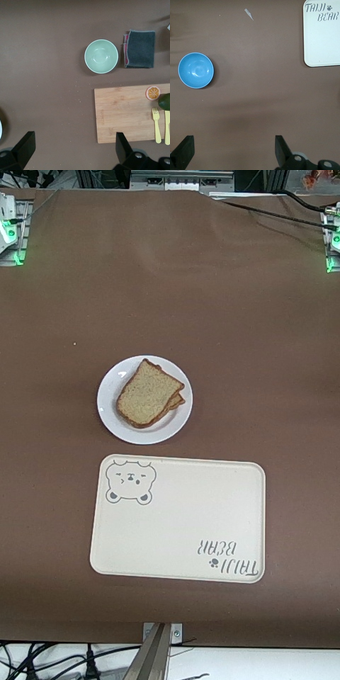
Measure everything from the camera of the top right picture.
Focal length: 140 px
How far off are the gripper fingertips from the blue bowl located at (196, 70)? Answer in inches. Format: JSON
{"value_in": 17.5}
